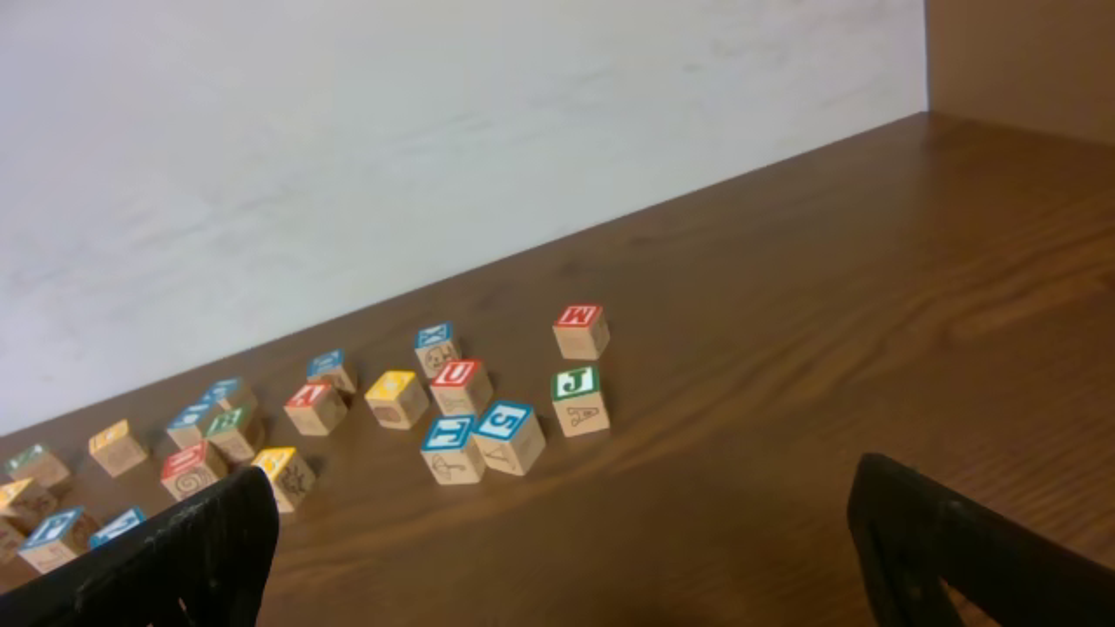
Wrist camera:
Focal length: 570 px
From the image, the width of the block located at <579, 399> is estimated at 3.0 centimeters.
The cube located at <582, 333> lies at roughly 41.0 centimeters from the camera.
